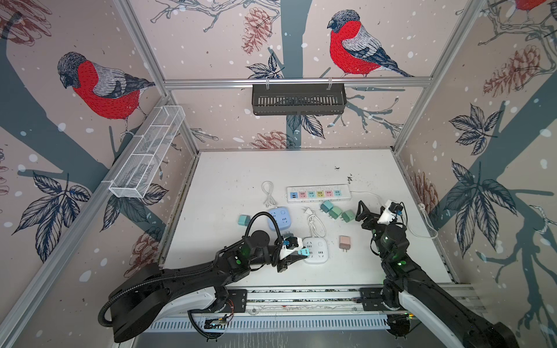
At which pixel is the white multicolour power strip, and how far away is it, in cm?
(319, 193), 100.6 cm
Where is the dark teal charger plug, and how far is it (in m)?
(327, 205), 0.969 m
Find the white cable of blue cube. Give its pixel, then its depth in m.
(267, 186), 1.065 m
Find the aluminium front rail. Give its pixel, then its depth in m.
(284, 301), 0.761 m
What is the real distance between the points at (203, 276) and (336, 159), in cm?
88.8
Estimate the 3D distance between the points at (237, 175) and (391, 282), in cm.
81.4
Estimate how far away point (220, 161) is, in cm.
119.8
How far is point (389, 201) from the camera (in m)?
0.710
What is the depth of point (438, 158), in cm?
92.2
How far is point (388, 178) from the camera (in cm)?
110.3
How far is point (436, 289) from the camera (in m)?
0.537
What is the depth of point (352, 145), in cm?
126.7
